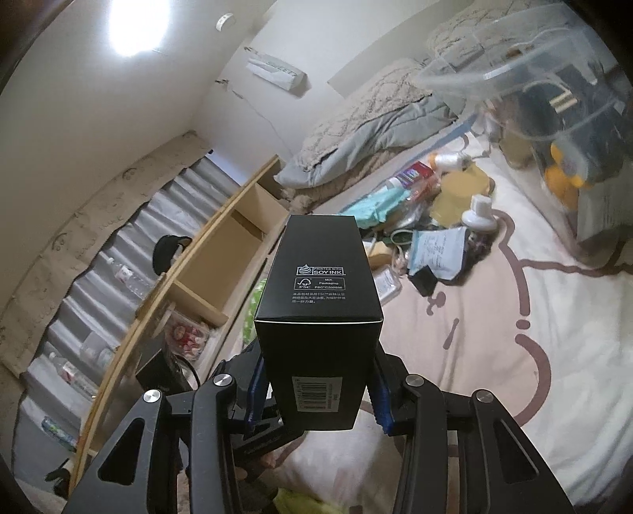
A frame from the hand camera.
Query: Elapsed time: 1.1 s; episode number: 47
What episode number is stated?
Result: Episode 47.
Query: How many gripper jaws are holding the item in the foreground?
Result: Two jaws.
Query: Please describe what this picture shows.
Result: A gripper holds a dark box above a patterned bed sheet, with assorted small items, folded bedding, a clear plastic bin and a shelving unit nearby.
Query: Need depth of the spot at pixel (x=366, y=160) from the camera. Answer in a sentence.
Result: The spot at pixel (x=366, y=160) lies at roughly 83.2 centimetres from the camera.
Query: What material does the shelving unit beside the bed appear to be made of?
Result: The shelving unit appears to be made of light-coloured wood.
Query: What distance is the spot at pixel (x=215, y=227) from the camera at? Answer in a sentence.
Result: In this image, the depth of the spot at pixel (x=215, y=227) is roughly 95.0 centimetres.
